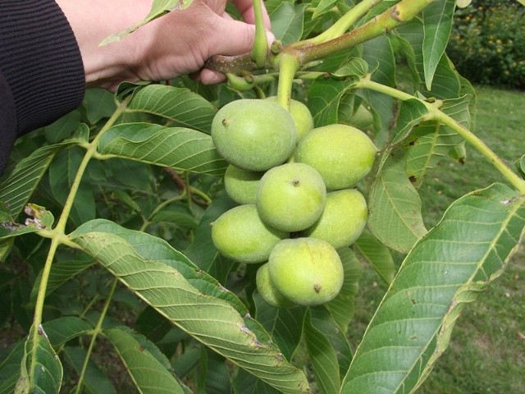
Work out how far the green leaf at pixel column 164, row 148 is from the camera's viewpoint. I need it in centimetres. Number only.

54.8

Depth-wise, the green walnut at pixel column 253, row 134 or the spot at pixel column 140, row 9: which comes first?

green walnut at pixel column 253, row 134

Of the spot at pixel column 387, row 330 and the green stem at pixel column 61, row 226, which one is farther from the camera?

green stem at pixel column 61, row 226

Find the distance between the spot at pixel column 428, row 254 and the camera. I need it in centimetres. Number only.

46.3

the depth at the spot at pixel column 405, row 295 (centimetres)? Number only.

45.6

